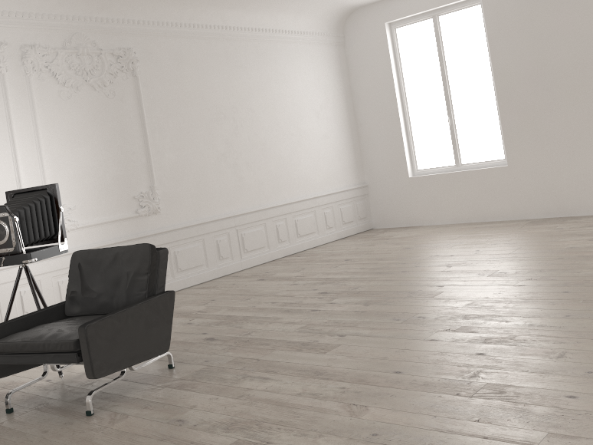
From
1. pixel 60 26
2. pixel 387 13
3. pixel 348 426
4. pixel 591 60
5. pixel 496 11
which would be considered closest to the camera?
pixel 348 426

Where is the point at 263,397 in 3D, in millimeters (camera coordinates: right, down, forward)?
(-204, 1062, 4275)

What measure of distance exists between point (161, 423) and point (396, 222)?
317 inches

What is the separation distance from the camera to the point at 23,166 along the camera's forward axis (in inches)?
285

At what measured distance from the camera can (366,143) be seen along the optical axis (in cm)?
1177

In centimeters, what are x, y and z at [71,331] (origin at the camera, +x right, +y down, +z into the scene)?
(-146, 70, 451)

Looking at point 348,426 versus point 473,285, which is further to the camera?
point 473,285

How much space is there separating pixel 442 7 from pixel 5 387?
27.2 feet

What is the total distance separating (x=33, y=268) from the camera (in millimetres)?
7259

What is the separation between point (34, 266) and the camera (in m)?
7.27

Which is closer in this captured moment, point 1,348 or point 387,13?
point 1,348

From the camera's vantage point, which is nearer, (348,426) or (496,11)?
(348,426)

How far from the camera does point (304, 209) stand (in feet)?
34.9

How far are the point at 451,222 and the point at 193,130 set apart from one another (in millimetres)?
4524

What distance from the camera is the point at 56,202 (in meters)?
5.68

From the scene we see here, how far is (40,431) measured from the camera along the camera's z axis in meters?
4.31

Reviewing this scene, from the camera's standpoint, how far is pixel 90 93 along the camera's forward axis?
7.87 metres

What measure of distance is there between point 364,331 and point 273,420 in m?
1.69

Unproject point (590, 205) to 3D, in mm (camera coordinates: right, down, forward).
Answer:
(4130, -245, 9514)

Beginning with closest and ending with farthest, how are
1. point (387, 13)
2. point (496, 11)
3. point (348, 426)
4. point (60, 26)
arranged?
point (348, 426) → point (60, 26) → point (496, 11) → point (387, 13)

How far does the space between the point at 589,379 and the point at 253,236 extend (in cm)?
645

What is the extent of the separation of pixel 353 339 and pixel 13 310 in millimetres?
3837

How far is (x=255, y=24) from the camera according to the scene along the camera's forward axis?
9.99 metres
